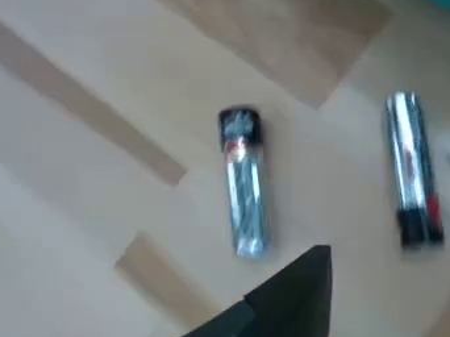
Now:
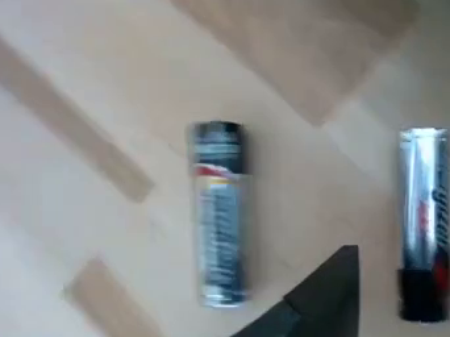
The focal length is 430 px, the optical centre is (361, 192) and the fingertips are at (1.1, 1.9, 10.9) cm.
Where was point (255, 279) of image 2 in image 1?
[277, 235]
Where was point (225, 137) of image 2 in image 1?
[243, 117]
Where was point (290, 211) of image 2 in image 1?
[301, 177]
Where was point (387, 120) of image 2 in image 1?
[374, 99]
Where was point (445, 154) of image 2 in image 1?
[420, 114]
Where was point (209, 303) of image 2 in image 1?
[241, 253]
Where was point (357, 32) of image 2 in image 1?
[341, 34]
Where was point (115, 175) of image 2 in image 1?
[152, 164]
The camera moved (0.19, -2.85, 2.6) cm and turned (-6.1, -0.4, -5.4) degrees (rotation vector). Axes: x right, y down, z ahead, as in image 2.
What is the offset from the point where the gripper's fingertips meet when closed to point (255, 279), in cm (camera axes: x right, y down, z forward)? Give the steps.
Same point in image 1: (277, 235)
Lens distortion: small
With the camera's turn undone = (277, 235) rotated by (6.1, 0.4, 5.4) degrees = (279, 181)
Shift in y = 181 − 279 = -98 px
Pixels from centre = 181 − 192 = -11 px
Depth = (focal length × move down − pixels from centre × move ahead) / shift = (430 × (-2.85) − (-11) × 2.6) / (-98) = (-1225.5 − (-28.6)) / (-98) = -1196.9 / (-98) = 12.2 cm
Right of the camera = (x − centre x) × depth / focal length = (255 − 361) × 12.2 / 430 = -3.0 cm
Down from the camera = (y − centre y) × depth / focal length = (279 − 192) × 12.2 / 430 = 2.5 cm
Offset = (right, down, depth) − fingertips = (-3.0, 2.5, 12.2) − (1.1, 1.9, 10.9) = (-4.1, 0.6, 1.3) cm
Between the fingers? maybe
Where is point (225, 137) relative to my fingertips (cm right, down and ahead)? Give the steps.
Same point in image 1: (243, 117)
Lens distortion: small
With the camera's turn undone = (243, 117) rotated by (6.1, 0.4, 5.4) degrees = (253, 58)
Shift in y = 58 − 137 = -79 px
Pixels from centre = 58 − 192 = -134 px
Depth = (focal length × move down − pixels from centre × move ahead) / shift = (430 × (-2.85) − (-134) × 2.6) / (-79) = (-1225.5 − (-348.4)) / (-79) = -877.1 / (-79) = 11.1 cm
Right of the camera = (x − centre x) × depth / focal length = (225 − 361) × 11.1 / 430 = -3.5 cm
Down from the camera = (y − centre y) × depth / focal length = (137 − 192) × 11.1 / 430 = -1.4 cm
Offset = (right, down, depth) − fingertips = (-3.5, -1.4, 11.1) − (1.1, 1.9, 10.9) = (-4.6, -3.3, 0.2) cm
Between the fingers? no
